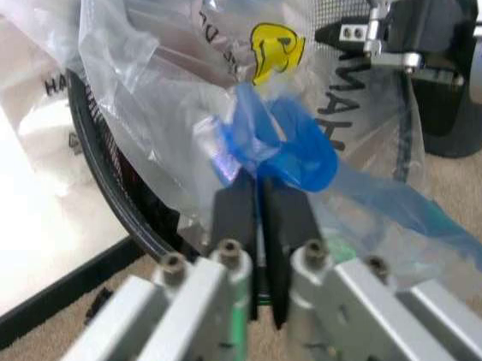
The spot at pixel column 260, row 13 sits 244 millimeters from the camera.
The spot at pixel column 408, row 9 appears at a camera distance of 174 millimeters.
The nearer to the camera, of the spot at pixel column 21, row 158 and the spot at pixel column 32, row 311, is the spot at pixel column 21, row 158.
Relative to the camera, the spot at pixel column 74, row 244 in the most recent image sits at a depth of 495 millimeters.
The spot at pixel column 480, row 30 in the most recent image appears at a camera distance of 159 millimeters.
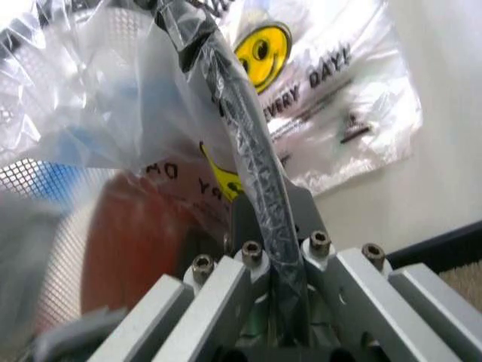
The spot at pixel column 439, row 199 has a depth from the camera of 367 millimeters.
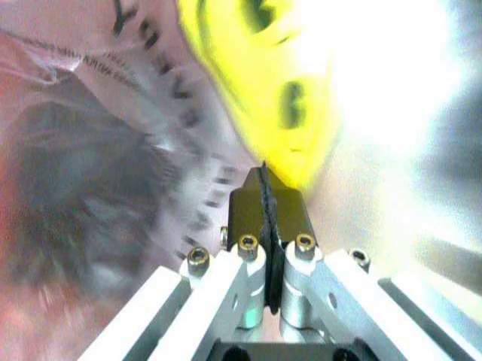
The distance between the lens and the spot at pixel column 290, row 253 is 92 millimeters.
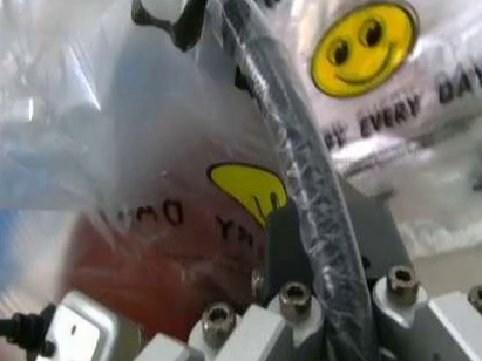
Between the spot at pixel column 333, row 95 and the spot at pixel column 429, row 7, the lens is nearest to the spot at pixel column 429, row 7.
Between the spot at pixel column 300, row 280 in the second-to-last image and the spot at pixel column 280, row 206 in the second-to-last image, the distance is 33 millimeters.
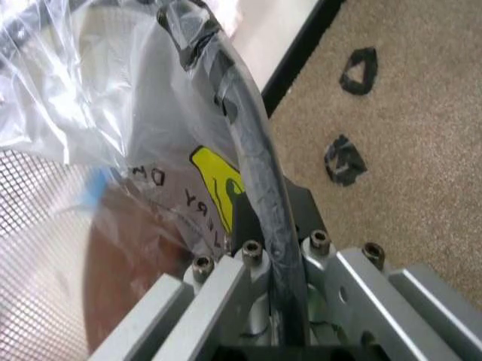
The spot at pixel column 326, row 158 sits 426 millimeters from the camera.
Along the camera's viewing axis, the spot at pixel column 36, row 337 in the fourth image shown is 172 millimeters out.
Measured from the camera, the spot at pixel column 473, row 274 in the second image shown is 362 millimeters away.
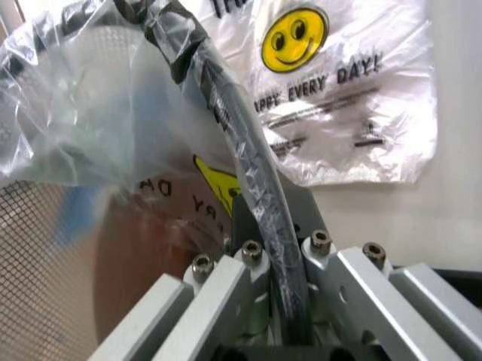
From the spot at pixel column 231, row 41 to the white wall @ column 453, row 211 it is 389 millimeters.
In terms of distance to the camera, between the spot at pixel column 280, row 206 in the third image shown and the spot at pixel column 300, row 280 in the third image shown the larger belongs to the spot at pixel column 280, row 206 in the third image shown.
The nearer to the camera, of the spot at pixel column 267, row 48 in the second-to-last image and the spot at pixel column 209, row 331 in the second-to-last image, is the spot at pixel column 209, row 331 in the second-to-last image.
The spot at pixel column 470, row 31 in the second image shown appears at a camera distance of 304 millimeters.
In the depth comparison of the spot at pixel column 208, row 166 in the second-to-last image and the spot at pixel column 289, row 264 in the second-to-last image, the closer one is the spot at pixel column 289, row 264 in the second-to-last image.
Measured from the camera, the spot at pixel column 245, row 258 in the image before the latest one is 89 millimeters away.
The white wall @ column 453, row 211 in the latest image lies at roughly 349 millimeters from the camera.
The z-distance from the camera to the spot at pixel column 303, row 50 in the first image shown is 260 millimeters.
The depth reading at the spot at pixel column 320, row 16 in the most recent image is 322 millimeters.
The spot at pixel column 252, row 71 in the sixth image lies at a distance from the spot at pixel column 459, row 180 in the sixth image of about 325 millimeters.
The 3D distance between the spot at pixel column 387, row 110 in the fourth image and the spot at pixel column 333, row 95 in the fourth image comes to 57 millimeters.
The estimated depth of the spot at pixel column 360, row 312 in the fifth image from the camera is 70 millimeters.
